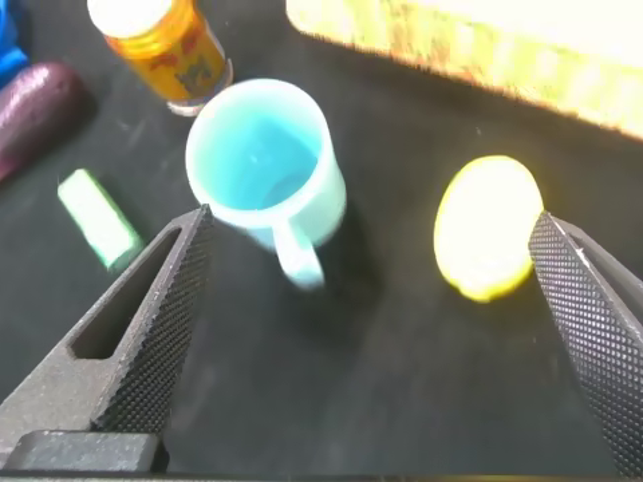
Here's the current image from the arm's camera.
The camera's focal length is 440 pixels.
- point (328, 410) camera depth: 11 inches
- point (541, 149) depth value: 12 inches
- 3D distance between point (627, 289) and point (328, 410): 8 inches
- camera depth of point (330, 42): 14 inches
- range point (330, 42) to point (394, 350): 10 inches
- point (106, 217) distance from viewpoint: 13 inches
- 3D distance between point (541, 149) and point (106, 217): 12 inches
